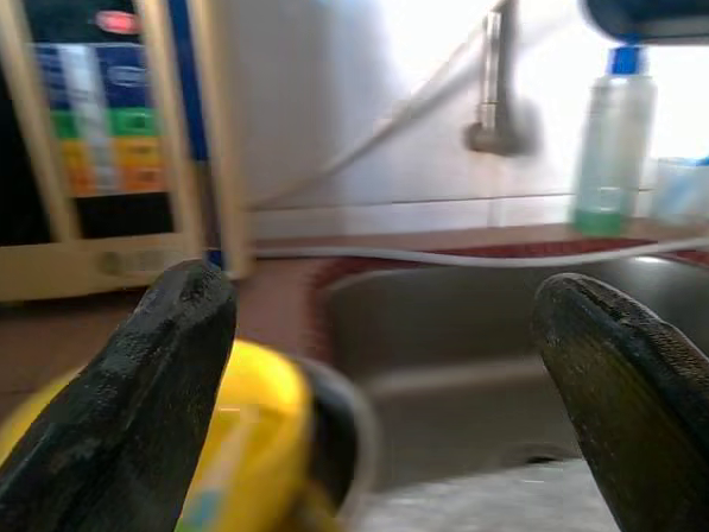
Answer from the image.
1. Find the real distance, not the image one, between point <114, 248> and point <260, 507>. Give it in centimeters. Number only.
26.9
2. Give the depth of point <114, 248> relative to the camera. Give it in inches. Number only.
14.2
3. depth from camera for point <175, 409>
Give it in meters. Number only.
0.071
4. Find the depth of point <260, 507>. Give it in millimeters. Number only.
157
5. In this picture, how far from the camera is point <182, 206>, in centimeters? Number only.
36.1
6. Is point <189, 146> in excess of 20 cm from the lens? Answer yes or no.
yes
